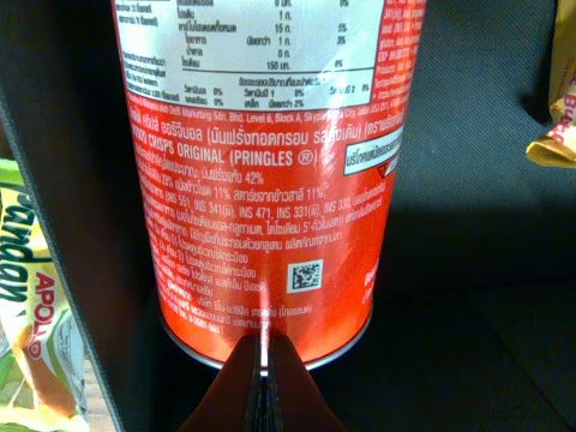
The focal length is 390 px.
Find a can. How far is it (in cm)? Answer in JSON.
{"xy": [268, 82], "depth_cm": 7.0}
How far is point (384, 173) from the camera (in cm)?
9.0
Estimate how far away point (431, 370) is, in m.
0.140
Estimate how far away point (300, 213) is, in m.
0.082
